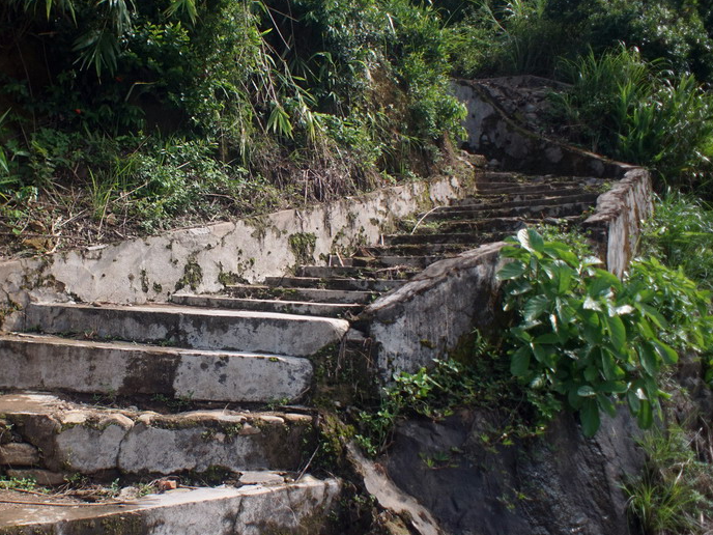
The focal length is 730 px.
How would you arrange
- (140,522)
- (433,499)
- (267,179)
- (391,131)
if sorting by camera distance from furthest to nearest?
(391,131) → (267,179) → (433,499) → (140,522)

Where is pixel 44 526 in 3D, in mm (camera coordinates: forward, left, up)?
(2157, 972, -808)

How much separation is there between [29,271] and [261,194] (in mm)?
1837

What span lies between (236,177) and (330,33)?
1.92 m

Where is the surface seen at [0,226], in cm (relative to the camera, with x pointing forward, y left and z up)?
(398, 203, 24)

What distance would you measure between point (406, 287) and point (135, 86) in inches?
104

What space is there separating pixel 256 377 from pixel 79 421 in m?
0.78

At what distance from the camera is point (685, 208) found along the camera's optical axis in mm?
6729

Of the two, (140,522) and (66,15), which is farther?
(66,15)

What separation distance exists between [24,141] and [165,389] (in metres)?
2.30

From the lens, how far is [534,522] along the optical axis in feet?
10.4

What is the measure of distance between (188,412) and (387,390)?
86 centimetres

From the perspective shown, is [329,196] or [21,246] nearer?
[21,246]

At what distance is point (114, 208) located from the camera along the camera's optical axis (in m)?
4.41

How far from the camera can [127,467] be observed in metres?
2.76

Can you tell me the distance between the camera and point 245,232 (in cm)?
488

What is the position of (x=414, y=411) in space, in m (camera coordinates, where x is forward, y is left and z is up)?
(3.21, -0.24, -0.62)

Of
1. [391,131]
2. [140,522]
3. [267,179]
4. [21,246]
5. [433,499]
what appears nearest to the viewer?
[140,522]

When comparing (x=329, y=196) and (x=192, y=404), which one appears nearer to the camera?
(x=192, y=404)

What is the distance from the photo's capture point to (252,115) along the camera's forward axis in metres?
5.51

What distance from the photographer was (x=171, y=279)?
4.43 metres

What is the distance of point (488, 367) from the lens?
3.49 meters

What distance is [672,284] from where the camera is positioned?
4.19 metres
